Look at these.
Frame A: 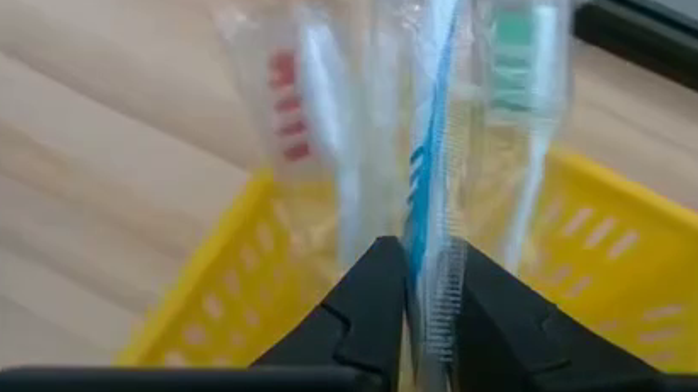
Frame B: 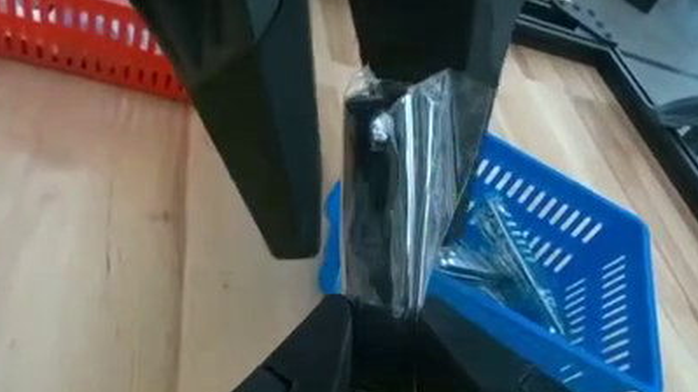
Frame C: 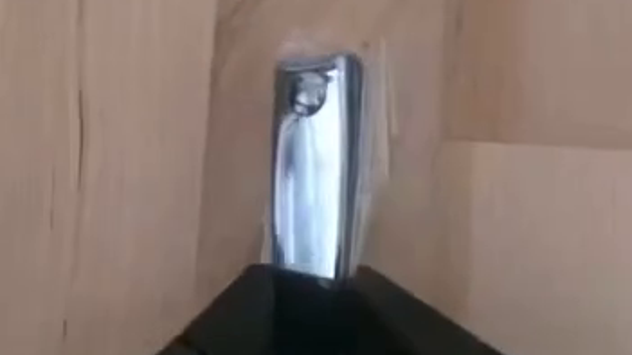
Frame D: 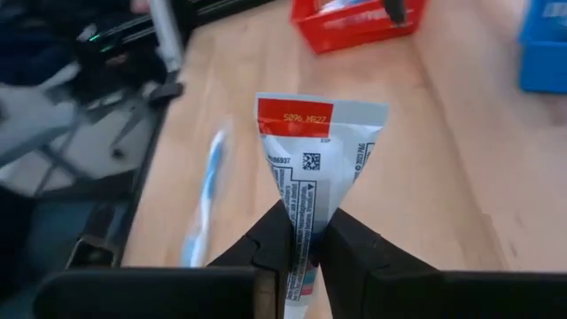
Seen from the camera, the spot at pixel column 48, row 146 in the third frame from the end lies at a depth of 25.9 cm.
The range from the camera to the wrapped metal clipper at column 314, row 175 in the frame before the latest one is 9.1 cm.
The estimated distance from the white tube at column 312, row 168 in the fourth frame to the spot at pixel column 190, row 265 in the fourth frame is 22.7 cm.
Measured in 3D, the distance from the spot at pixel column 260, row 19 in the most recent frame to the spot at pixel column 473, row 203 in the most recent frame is 39.2 cm.
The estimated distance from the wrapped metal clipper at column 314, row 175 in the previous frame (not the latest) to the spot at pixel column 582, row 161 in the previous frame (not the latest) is 4.8 cm.
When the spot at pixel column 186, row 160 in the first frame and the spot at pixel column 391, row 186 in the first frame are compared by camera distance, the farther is the spot at pixel column 186, row 160 in the first frame.
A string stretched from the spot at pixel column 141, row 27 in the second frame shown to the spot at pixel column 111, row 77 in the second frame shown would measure 4.1 cm.
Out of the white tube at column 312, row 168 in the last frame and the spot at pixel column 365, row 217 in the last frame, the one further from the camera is the spot at pixel column 365, row 217 in the last frame.
